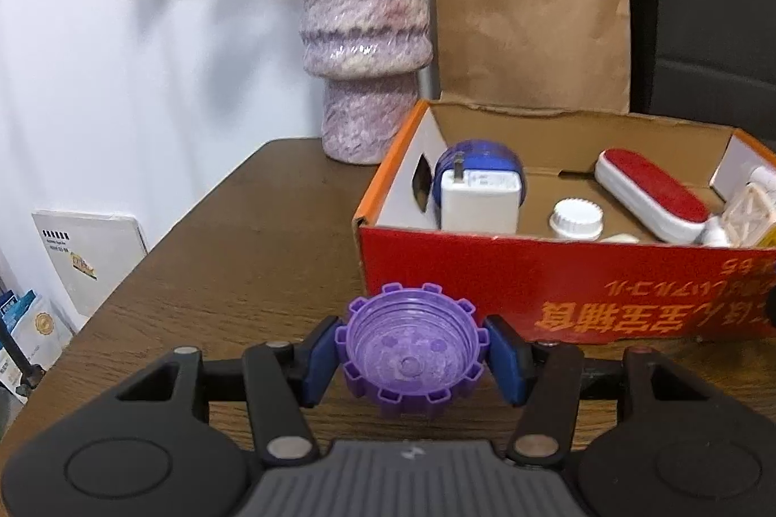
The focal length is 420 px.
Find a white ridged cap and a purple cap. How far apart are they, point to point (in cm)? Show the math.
White ridged cap: at (575, 217), depth ≈ 29.3 cm
Purple cap: at (412, 347), depth ≈ 14.2 cm
Difference in the image plane ≈ 12.7 cm
Depth difference = 29.3 − 14.2 = 15.1 cm
Straight-line distance = √(difference in the image plane² + depth difference²) = √(12.7² + 15.1²) = 19.7 cm
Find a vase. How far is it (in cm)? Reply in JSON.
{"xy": [365, 29], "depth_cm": 34.2}
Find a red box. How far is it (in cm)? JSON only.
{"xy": [556, 288], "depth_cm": 18.7}
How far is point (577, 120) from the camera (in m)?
0.36
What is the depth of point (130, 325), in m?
0.23
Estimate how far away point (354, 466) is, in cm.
5.5
